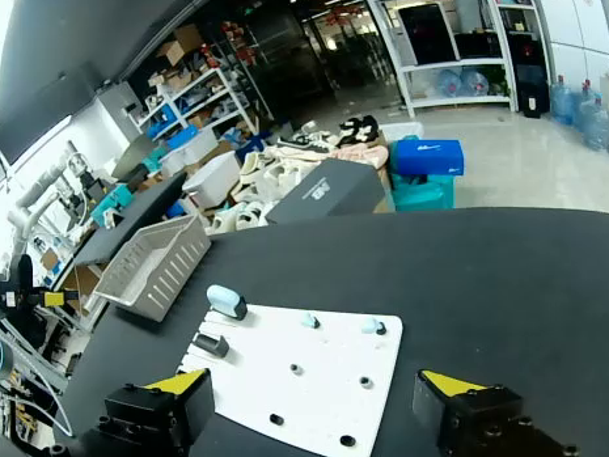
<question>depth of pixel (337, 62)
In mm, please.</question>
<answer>3586mm.</answer>
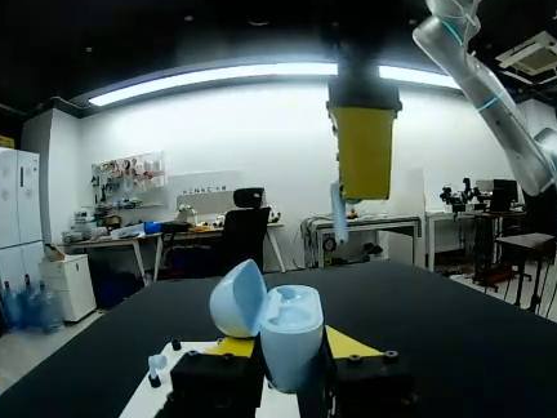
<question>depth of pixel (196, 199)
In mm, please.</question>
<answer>3094mm.</answer>
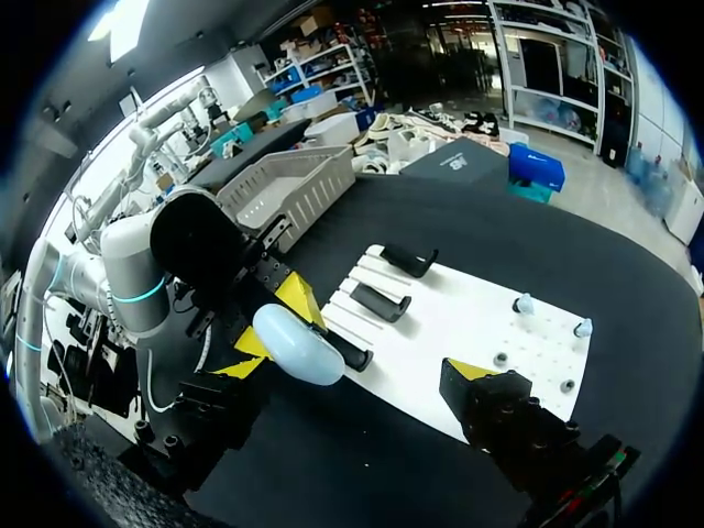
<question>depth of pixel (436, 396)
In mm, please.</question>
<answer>178mm.</answer>
